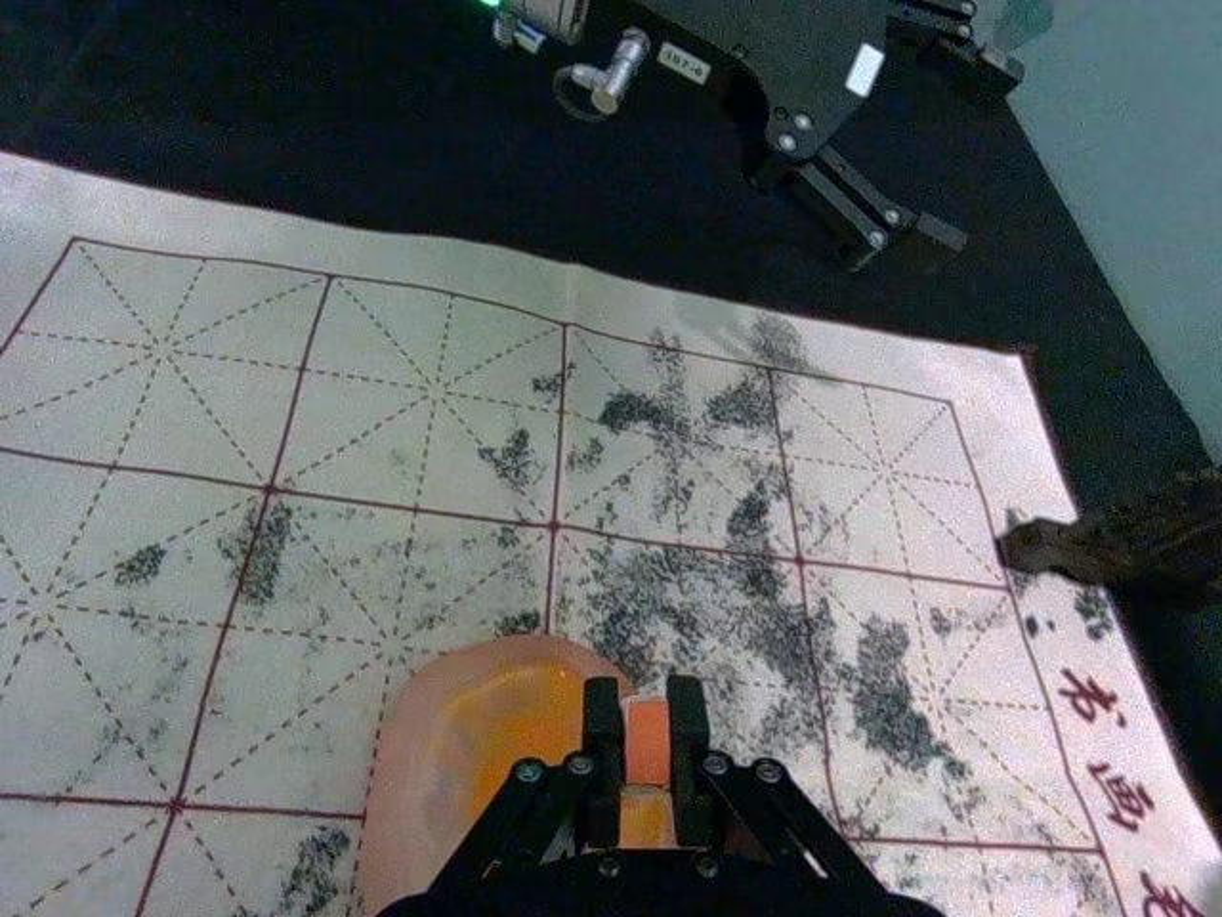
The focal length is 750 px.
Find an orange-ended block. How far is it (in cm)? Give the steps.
Pixel: (646, 715)
Edges: (647, 698), (647, 784)
Size in pixels = 784 - 698 = 86 px
Physical size ≈ 1.7 cm
Distance = focal length × physical size / size in pixels = 750 × 1.7 / 86 = 14.8 cm
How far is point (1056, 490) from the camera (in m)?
0.355
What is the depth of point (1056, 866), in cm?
25.3
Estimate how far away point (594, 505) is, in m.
0.286
